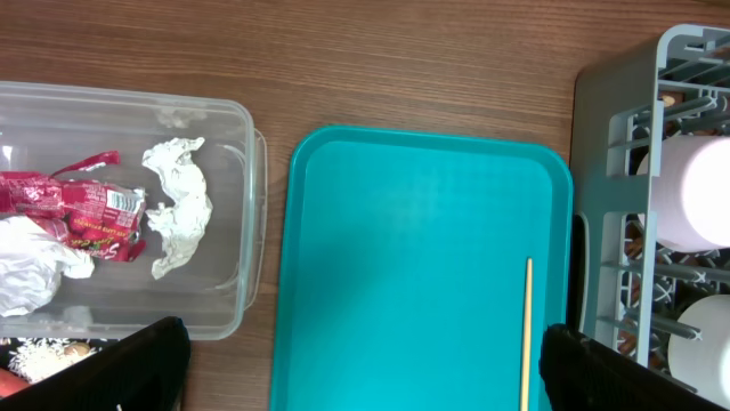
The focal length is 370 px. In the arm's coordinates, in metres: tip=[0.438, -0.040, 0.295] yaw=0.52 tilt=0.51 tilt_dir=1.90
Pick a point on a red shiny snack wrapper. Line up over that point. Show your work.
Red shiny snack wrapper: at (87, 211)
Where the gripper would land: (335, 251)
Gap right in the picture: about -0.237 m
Gap up in the picture: about 0.038 m
Picture right, in the arm's axes = (cos(yaw), sin(yaw)) = (cos(0.52), sin(0.52)) = (0.868, 0.497)
Picture up, in the arm's axes = (-sin(yaw), cos(yaw)) = (-0.497, 0.868)
Move = gap right * picture right + gap up * picture up = -0.237 * (0.868, 0.497) + 0.038 * (-0.497, 0.868) = (-0.225, -0.085) m
New position = tip + move = (0.438, -0.040) + (-0.225, -0.085) = (0.213, -0.125) m
Length of the move = sqrt((-0.225)^2 + (-0.085)^2) = 0.241 m
Already lined up (within 0.02 m)? 0.241 >= 0.02, so no
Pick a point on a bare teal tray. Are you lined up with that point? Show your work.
Bare teal tray: at (424, 211)
Where the gripper would land: (335, 251)
Gap right in the picture: about 0.095 m
Gap up in the picture: about 0.043 m
Picture right, in the arm's axes = (cos(yaw), sin(yaw)) = (cos(0.52), sin(0.52)) = (0.868, 0.497)
Picture up, in the arm's axes = (-sin(yaw), cos(yaw)) = (-0.497, 0.868)
Move = gap right * picture right + gap up * picture up = 0.095 * (0.868, 0.497) + 0.043 * (-0.497, 0.868) = (0.061, 0.085) m
New position = tip + move = (0.438, -0.040) + (0.061, 0.085) = (0.499, 0.045) m
Length of the move = sqrt(0.061^2 + 0.085^2) = 0.105 m
Lined up (within 0.02 m)? 0.105 >= 0.02, so no
